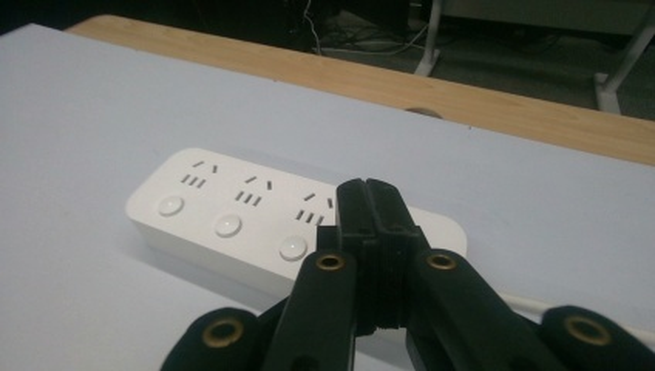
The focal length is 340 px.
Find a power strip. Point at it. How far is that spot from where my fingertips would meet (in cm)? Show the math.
Where the fingertips would meet: at (353, 205), depth ≈ 11.2 cm
Power strip: at (230, 212), depth ≈ 20.0 cm
Ahead = object depth − fingertip depth = 20.0 − 11.2 = 8.8 cm
Right of the fingertips ≈ -6.6 cm
Down from the fingertips ≈ 1.0 cm
Total distance = √(ahead² + right² + down²) = √(8.8² + (-6.6)² + 1.0²) = 11.0 cm
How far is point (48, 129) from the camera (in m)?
0.315
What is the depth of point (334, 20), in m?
2.053
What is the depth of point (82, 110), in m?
0.335
